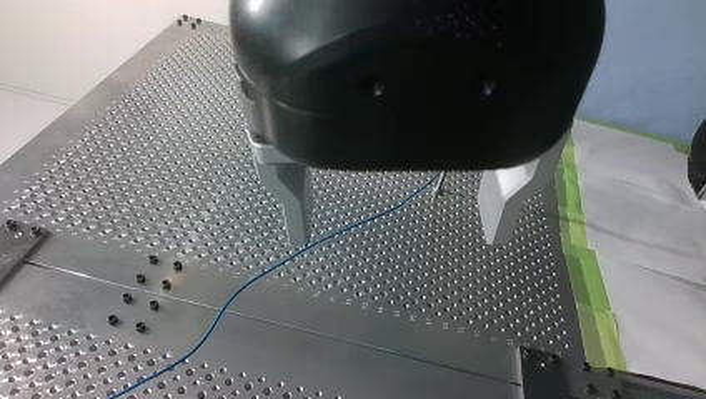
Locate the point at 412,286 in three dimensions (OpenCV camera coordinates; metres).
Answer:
(0.068, 0.092, 0.645)

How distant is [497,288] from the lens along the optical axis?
0.670m

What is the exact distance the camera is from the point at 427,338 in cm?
59.1

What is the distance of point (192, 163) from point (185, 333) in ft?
0.971

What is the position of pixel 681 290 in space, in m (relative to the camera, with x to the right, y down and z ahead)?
(0.474, 0.110, 0.744)

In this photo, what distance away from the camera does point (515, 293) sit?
669 mm

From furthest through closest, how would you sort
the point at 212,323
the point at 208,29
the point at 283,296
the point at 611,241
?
the point at 208,29 → the point at 611,241 → the point at 283,296 → the point at 212,323

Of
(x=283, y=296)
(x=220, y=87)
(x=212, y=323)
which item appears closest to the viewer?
(x=212, y=323)

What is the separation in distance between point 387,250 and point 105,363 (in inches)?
14.04

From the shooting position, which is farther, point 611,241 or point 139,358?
point 611,241

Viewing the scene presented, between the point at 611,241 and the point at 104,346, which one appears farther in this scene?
the point at 611,241

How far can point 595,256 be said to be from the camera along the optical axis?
757 mm

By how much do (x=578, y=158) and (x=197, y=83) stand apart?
721 millimetres

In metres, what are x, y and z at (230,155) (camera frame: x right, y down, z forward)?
(-0.196, -0.092, 0.776)

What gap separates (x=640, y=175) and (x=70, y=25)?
5.737ft

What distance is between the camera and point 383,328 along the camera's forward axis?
1.937ft

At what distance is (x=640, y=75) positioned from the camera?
124.2cm

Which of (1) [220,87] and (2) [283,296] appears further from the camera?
(1) [220,87]

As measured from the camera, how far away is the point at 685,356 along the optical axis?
64.8 cm

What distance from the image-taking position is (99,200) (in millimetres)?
659

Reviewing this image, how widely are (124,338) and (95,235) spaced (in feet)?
0.521

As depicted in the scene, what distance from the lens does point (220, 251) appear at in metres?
0.631

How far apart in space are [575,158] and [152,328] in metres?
0.790
